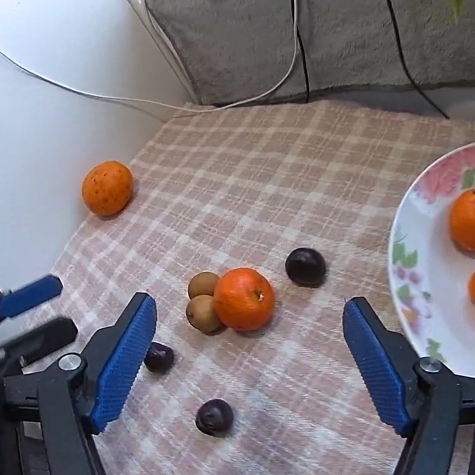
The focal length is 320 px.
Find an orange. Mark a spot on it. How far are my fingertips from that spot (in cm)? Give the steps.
Where the fingertips would meet: at (249, 304), depth ≈ 12.9 cm
Orange: at (243, 295), depth ≈ 18.7 cm
Forward = object depth − fingertip depth = 18.7 − 12.9 = 5.8 cm
Right of the fingertips ≈ -0.3 cm
Down from the fingertips ≈ 1.1 cm
Total distance = √(forward² + right² + down²) = √(5.8² + (-0.3)² + 1.1²) = 5.9 cm
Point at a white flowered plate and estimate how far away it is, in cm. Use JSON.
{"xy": [474, 348], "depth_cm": 12.3}
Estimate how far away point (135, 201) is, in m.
0.378
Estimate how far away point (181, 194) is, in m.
0.343
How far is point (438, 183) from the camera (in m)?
0.179
